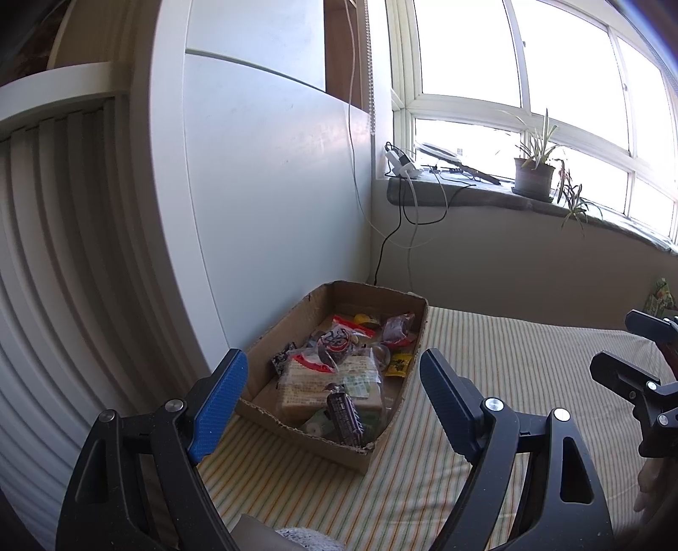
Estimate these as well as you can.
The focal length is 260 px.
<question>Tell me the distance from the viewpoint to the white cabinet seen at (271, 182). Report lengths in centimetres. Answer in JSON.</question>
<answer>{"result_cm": 30.7}</answer>
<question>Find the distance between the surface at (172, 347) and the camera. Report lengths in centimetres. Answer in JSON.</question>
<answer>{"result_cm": 26.3}</answer>
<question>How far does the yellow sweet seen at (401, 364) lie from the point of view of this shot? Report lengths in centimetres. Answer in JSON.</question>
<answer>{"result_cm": 32.0}</answer>
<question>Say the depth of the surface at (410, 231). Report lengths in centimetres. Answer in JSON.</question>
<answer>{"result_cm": 72.1}</answer>
